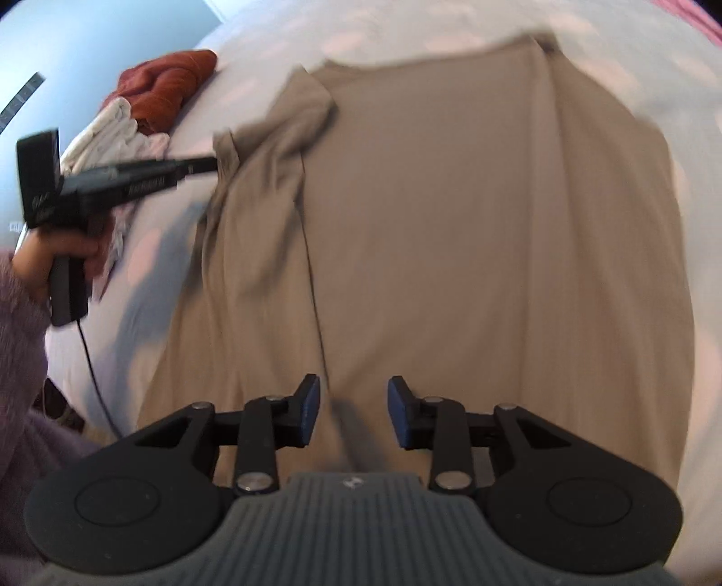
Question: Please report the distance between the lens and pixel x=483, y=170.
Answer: Approximately 7 inches

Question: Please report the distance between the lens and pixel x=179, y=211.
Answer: Approximately 12 inches

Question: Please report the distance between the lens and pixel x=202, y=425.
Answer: Approximately 3 inches

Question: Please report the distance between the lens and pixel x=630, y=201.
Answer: Approximately 5 inches

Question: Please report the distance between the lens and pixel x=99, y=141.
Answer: Approximately 12 inches

